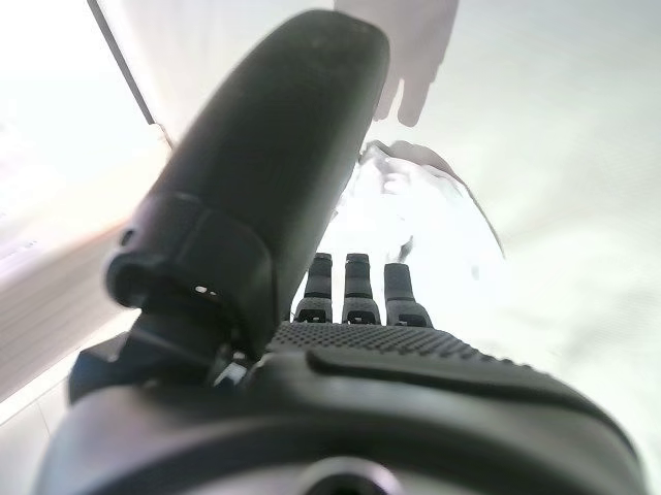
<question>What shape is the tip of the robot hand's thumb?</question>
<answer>The tip of the thumb is rounded.</answer>
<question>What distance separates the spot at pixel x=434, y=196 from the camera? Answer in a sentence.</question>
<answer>The spot at pixel x=434, y=196 has a depth from the camera of 12.2 inches.</answer>
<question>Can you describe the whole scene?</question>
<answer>A dark robotic hand with a large thumb and several smaller fingers reaches over a pale surface. Beyond the fingers is a bright white, crumpled-looking item, and a shadow of fingers falls on the surface near the top. A light brown, wood-like area is visible on the left.</answer>
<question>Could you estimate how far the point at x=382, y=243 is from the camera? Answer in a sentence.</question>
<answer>The camera is separated from the point at x=382, y=243 by 13.9 inches.</answer>
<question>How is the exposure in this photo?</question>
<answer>The photo is overexposed, with the bright background largely washed out.</answer>
